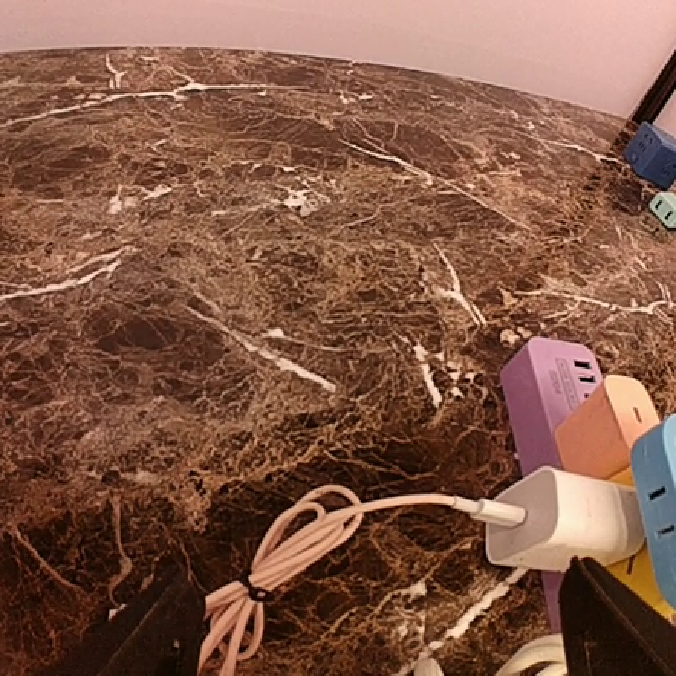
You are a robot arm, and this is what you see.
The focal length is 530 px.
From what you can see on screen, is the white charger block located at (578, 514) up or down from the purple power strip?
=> down
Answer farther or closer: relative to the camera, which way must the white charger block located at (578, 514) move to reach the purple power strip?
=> farther
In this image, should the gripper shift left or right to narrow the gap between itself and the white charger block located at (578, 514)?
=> right
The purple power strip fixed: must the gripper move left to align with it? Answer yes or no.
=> No
